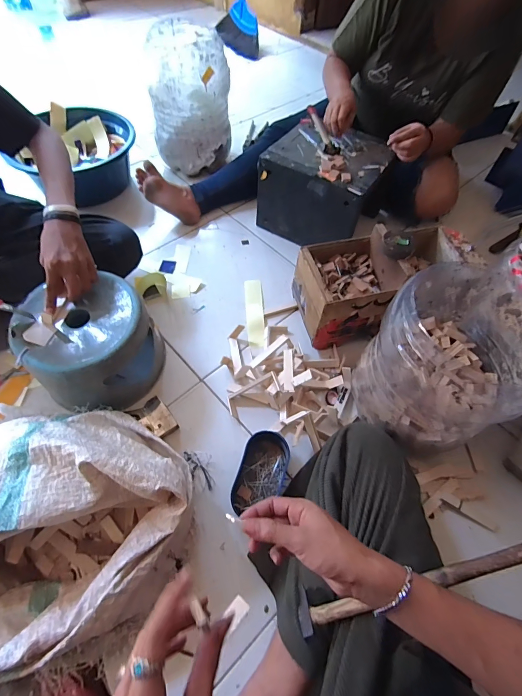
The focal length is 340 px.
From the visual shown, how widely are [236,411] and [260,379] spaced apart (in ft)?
0.28

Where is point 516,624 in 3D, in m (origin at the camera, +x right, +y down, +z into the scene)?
(0.240, 0.260, 0.324)

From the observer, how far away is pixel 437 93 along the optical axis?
2.836ft

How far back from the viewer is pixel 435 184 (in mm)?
930

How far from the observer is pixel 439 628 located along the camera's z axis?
1.083ft

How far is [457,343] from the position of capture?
0.63 metres

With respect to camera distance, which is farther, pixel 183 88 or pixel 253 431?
pixel 183 88

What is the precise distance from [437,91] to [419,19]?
0.15m

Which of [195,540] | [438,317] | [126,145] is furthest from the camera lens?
[126,145]

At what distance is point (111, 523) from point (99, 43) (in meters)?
2.06

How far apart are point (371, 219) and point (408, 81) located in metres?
0.34

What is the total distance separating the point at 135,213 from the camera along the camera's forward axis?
1.05 metres

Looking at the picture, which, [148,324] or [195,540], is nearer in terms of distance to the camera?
[195,540]

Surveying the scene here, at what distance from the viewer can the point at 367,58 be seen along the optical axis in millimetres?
876

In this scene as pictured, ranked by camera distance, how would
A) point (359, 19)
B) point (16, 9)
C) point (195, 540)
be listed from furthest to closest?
point (16, 9)
point (359, 19)
point (195, 540)

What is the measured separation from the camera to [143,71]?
1713mm

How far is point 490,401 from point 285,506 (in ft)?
1.35

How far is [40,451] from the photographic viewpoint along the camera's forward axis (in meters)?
0.49

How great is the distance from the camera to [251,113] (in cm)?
131.1

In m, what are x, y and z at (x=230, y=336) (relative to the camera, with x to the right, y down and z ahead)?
(-0.071, -0.025, 0.788)

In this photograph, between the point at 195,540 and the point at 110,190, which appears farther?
the point at 110,190

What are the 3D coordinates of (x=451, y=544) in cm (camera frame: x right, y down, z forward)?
(33.8, 34.7, 60.9)

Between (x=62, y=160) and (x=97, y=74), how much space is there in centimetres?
143.9
